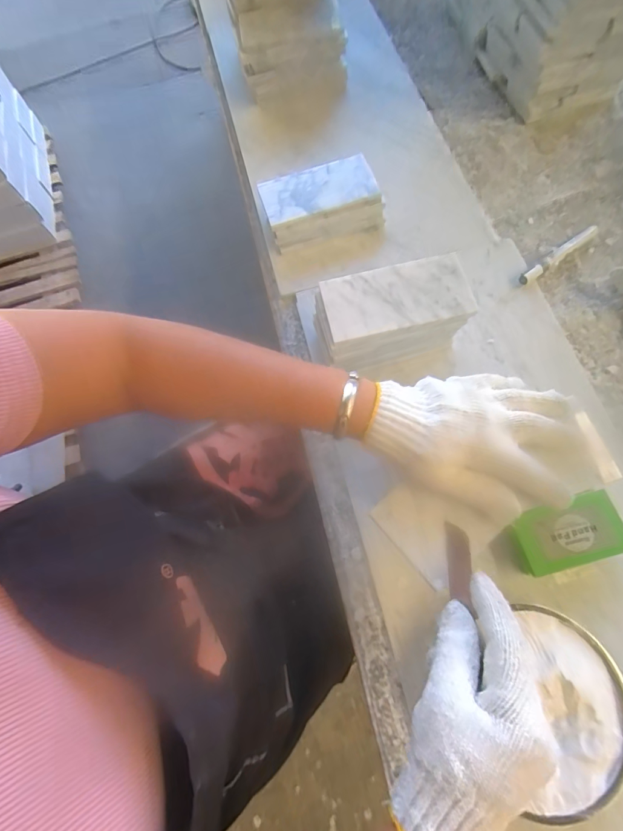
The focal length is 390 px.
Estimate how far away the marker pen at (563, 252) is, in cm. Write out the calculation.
Edge pixels: (519, 284), (598, 227)
Actual size parallel to the image plane ≈ 12.5 cm
Apparent size = √((598 - 519)² + (284 - 227)²) = 97 px
Distance = focal length × actual size / apparent size = 390 × 12.5 / 97 = 50.3 cm
